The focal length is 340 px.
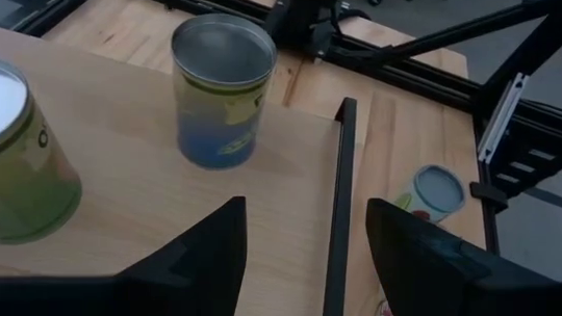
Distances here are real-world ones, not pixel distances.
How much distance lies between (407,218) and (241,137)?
18.3cm

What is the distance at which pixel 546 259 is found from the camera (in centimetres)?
155.1

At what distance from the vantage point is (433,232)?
0.262 feet

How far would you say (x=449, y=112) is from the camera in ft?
2.044

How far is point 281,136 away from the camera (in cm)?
31.0

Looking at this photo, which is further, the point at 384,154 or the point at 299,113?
the point at 384,154

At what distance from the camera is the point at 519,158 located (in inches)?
26.25

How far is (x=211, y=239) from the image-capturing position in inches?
2.91

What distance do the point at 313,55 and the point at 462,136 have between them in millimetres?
302

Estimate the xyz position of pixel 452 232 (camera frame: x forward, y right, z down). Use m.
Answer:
(0.473, 0.242, 0.105)

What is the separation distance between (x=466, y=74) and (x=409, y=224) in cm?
73.2

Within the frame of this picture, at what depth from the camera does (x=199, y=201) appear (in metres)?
0.258

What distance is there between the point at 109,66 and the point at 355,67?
437mm

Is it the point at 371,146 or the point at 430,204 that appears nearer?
the point at 430,204

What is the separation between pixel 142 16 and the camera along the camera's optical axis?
1.951ft

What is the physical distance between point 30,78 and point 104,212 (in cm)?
15.0

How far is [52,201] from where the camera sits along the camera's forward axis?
207 millimetres

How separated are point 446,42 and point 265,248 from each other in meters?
0.474

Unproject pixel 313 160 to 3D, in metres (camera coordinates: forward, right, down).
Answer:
(0.303, 0.029, 0.002)

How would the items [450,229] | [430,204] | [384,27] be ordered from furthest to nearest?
1. [384,27]
2. [450,229]
3. [430,204]

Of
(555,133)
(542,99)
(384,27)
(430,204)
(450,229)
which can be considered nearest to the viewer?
(430,204)

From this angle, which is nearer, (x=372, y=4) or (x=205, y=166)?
(x=205, y=166)

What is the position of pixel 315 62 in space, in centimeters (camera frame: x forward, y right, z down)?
(61.8, 6.4, -17.5)
